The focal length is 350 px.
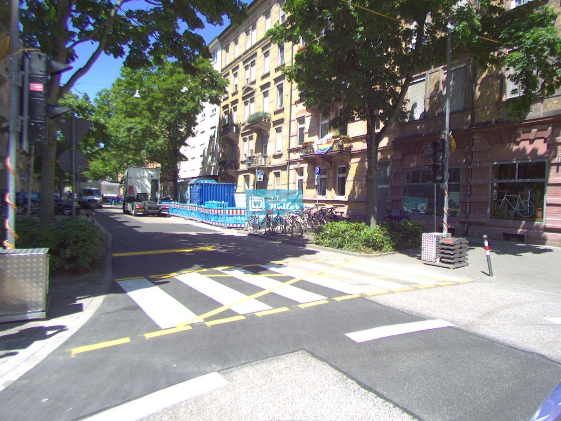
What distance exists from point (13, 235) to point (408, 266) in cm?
830

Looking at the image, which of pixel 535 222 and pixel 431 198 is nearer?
pixel 535 222

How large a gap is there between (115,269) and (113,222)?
45.0 feet

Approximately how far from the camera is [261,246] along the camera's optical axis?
1198 centimetres

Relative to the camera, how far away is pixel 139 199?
2997 cm

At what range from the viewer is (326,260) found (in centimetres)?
934

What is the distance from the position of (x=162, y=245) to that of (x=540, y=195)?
13.0 metres

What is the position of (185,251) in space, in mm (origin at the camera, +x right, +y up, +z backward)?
(-2684, -1118, -9948)

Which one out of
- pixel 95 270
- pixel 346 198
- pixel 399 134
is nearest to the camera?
pixel 95 270

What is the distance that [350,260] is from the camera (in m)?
9.49

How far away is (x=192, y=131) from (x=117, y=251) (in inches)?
1442

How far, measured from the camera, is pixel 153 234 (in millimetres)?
13922

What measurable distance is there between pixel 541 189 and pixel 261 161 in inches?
804

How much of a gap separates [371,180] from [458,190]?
5.25 m

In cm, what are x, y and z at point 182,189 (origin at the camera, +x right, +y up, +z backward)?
(-755, 156, -2711)

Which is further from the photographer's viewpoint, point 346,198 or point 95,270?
point 346,198

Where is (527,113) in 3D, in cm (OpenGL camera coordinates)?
(900, 339, -1233)

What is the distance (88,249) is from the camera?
411 inches

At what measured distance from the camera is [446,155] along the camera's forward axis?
49.8 feet

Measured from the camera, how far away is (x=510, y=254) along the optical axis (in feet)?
32.8

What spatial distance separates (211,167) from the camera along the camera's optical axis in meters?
38.4

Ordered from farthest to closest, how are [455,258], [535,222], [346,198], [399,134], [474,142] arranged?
[346,198] > [399,134] > [474,142] > [535,222] > [455,258]

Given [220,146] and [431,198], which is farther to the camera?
[220,146]
